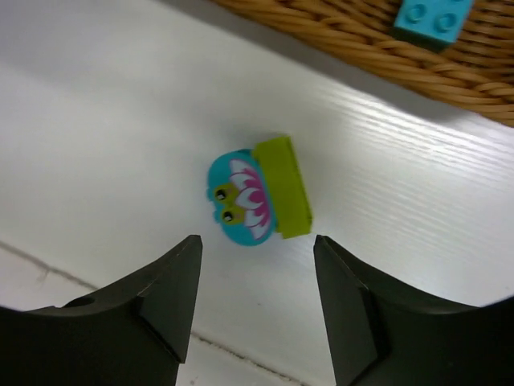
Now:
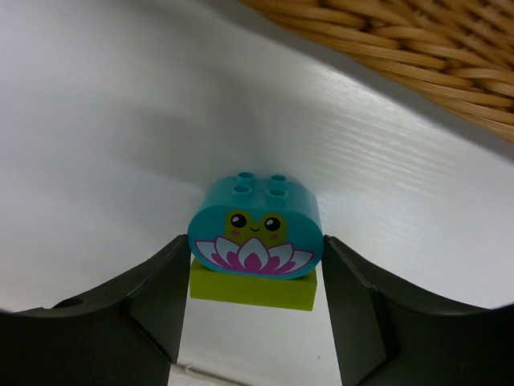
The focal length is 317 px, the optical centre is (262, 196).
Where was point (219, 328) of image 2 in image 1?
hidden
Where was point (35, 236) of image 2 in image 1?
[42, 178]
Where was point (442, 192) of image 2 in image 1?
[338, 131]
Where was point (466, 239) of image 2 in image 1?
[367, 175]
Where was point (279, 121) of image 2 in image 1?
[210, 78]
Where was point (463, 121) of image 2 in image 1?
[342, 71]
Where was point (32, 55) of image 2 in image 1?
[56, 41]
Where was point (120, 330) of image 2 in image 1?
on the gripper
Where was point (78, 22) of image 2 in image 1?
[85, 19]
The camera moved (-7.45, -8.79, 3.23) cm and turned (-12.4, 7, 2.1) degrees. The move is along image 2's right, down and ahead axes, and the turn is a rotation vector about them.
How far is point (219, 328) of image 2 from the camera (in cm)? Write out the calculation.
In image 1: hidden, so can't triangulate
Depth by eye: about 22.5 cm
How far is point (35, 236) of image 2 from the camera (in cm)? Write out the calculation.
In image 1: (42, 178)
Lens distortion: small
With the camera's turn undone = (42, 178) rotated by (12.4, -7, -2.1) degrees = (-33, 112)
Shift in y = 112 - 236 = -124 px
Pixels from centre = 112 - 196 = -84 px
Depth = (focal length * move down - pixels from centre * move ahead) / shift = (317 * (-8.79) - (-84) * 3.23) / (-124) = (-2786.43 - (-271.32)) / (-124) = -2515.11 / (-124) = 20.3 cm
